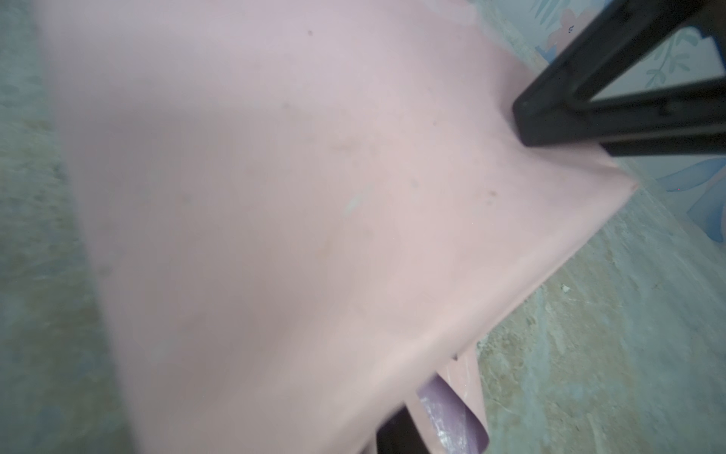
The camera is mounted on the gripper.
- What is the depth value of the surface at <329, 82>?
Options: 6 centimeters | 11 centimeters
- 6 centimeters
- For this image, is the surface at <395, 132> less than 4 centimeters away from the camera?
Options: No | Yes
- No
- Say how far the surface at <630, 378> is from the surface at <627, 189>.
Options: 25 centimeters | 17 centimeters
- 17 centimeters
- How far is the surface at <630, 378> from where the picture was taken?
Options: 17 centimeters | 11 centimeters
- 17 centimeters
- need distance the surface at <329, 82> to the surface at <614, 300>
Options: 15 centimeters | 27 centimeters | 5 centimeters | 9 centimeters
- 27 centimeters
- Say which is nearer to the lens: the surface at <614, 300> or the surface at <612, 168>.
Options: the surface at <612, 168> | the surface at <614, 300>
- the surface at <612, 168>
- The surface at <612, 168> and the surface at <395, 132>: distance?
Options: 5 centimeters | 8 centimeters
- 8 centimeters
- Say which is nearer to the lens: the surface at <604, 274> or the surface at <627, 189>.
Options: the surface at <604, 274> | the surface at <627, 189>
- the surface at <627, 189>
